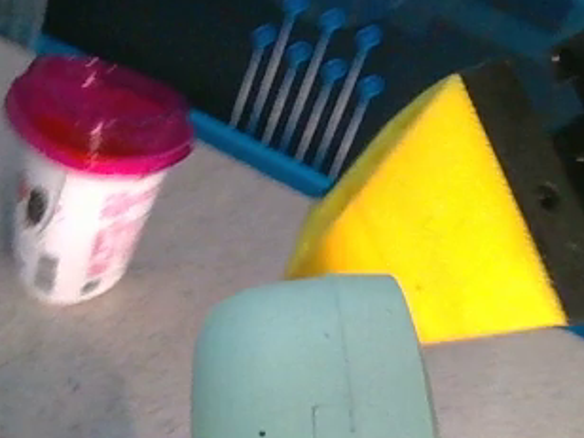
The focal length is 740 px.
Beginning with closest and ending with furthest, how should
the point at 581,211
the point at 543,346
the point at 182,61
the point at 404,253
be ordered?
the point at 404,253
the point at 581,211
the point at 543,346
the point at 182,61

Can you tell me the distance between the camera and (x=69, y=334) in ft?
1.263

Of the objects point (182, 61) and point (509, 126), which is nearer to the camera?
point (509, 126)

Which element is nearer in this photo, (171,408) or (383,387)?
(383,387)

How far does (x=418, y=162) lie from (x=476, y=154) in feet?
0.049

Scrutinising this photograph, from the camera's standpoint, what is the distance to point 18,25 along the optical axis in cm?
75.0

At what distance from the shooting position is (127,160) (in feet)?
1.169

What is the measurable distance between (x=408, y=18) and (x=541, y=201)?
49.5cm

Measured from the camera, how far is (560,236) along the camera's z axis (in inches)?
6.13

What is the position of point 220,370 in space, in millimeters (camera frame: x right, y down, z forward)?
(-7, 16, 76)

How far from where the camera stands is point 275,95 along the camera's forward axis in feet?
2.268

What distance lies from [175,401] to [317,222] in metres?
0.249

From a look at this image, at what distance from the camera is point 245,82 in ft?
2.294

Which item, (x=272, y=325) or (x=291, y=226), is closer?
(x=272, y=325)

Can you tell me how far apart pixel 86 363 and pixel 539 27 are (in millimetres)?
434

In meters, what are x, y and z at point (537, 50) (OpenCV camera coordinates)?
(0.200, -0.137, 0.592)

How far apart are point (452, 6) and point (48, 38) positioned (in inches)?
16.22

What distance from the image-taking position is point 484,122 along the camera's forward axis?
15.2 cm

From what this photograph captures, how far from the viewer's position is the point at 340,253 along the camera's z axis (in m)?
0.132

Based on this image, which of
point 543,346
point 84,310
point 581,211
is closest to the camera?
point 581,211

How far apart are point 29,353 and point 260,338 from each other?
31.9 centimetres

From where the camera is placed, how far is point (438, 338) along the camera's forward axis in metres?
0.138

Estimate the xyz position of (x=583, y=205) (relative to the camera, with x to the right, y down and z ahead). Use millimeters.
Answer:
(64, -3, 160)
